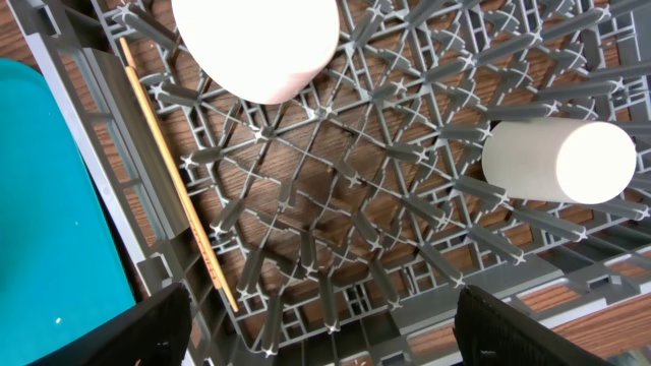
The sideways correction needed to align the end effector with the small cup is 0.16 m right.
